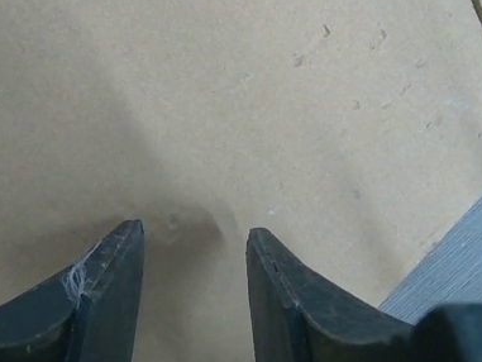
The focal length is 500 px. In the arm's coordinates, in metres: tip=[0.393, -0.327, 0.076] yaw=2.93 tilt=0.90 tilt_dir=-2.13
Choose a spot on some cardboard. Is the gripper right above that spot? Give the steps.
Cardboard: at (213, 53)
Spot straight below the gripper: (187, 229)
Offset right in the picture ~ 0.009 m
Offset up in the picture ~ 0.054 m
Picture right, in the arm's axes = (cos(yaw), sin(yaw)) = (cos(2.93), sin(2.93)) = (-0.978, 0.210)
Picture up, in the arm's axes = (-sin(yaw), cos(yaw)) = (-0.210, -0.978)
Move = offset right * picture right + offset up * picture up = 0.009 * (-0.978, 0.210) + 0.054 * (-0.210, -0.978) = (-0.020, -0.051) m
New position = tip + move = (0.393, -0.327) + (-0.020, -0.051) = (0.373, -0.378) m
Distance to move = sqrt((-0.020)**2 + (-0.051)**2) = 0.055 m
Lined up (within 0.02 m)? 0.055 >= 0.02, so no
